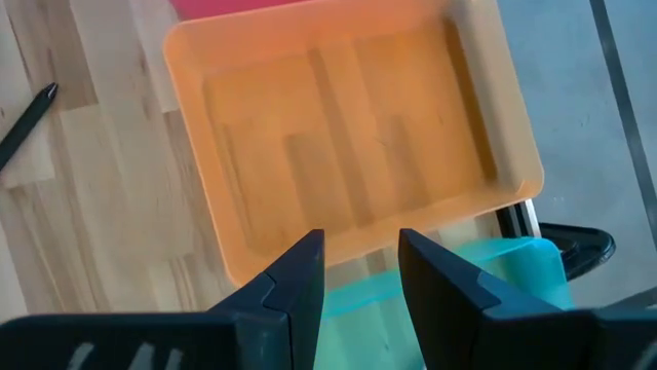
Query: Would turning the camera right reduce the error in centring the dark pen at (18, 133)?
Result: No.
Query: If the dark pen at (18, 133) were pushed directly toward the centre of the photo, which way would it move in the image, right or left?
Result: Right.
